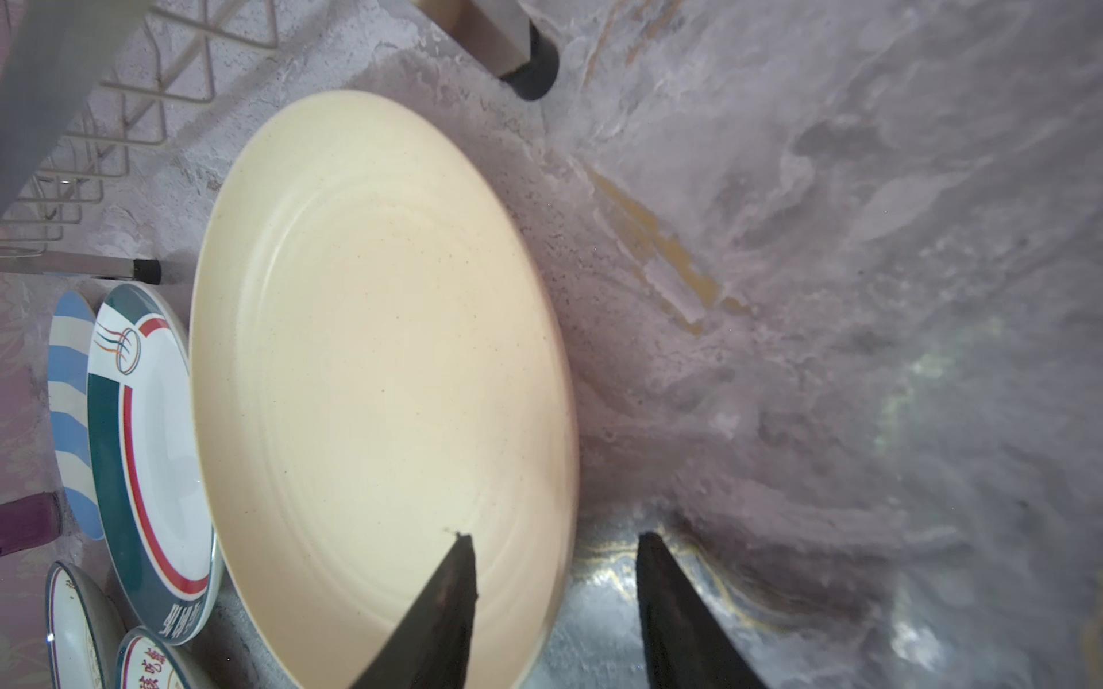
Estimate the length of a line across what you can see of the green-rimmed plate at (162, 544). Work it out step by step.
Actual span: about 20.0 cm
Edges: (119, 286), (178, 643)
Span in the image = sqrt((178 - 119)^2 + (643 - 286)^2) = 362 px
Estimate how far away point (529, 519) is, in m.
0.118
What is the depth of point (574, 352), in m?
0.115
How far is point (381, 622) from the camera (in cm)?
15.4
